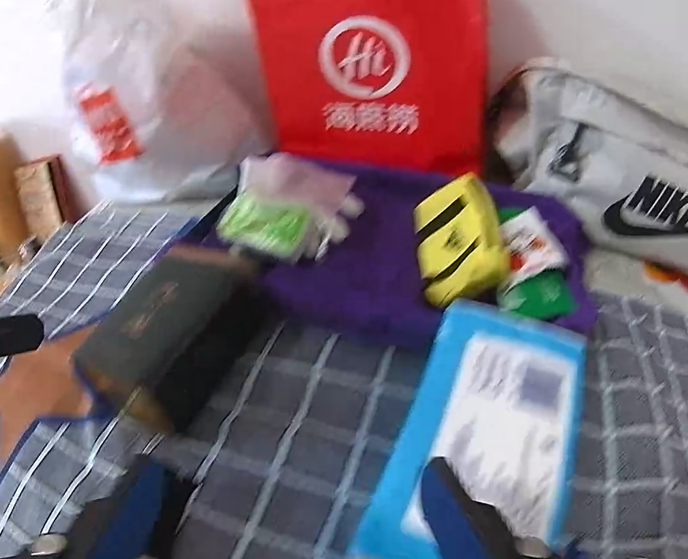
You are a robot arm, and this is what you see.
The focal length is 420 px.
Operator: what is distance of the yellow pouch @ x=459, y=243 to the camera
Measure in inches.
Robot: 12.7 in.
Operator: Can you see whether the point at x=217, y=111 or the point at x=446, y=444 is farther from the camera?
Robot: The point at x=217, y=111.
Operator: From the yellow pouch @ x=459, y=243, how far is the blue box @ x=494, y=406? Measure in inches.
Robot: 6.3 in.
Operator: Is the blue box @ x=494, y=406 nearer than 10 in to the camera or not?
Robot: Yes.
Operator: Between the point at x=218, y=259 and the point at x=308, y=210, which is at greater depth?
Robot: The point at x=308, y=210.
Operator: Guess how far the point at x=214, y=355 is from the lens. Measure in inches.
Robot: 10.4 in.
